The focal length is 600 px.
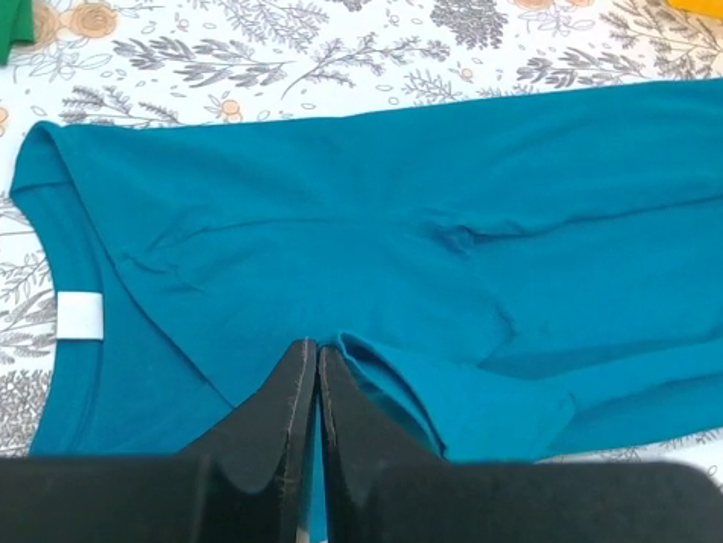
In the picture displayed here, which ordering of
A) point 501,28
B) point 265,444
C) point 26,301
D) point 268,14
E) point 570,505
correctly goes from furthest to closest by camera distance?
point 501,28 → point 268,14 → point 26,301 → point 265,444 → point 570,505

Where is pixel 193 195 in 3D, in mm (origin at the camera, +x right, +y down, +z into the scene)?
(-98, -44, 345)

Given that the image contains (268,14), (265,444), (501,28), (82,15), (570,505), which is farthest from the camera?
(501,28)

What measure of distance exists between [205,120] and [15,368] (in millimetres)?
182

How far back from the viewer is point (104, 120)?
0.353 meters

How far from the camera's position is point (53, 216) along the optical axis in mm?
325

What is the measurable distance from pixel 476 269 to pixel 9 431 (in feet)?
0.921

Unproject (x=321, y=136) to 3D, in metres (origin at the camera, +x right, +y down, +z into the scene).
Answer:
(-0.026, -0.085, 0.377)

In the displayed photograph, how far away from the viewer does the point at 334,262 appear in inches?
14.07

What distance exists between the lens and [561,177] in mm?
415

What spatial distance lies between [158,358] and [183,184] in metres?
0.102

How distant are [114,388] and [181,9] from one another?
0.814ft

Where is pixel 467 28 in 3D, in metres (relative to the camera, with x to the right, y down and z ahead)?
(0.076, -0.176, 0.440)

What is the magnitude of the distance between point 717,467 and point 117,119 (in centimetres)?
43.5

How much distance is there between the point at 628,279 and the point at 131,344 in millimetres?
319

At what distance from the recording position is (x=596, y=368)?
369mm

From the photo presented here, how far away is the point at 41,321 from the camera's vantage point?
0.312 m

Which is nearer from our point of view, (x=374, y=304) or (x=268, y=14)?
(x=374, y=304)

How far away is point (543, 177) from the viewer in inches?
16.19

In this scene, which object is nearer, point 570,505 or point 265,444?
point 570,505

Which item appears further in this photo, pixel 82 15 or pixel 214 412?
pixel 82 15

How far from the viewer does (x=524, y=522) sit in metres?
0.031

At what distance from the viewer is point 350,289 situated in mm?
355
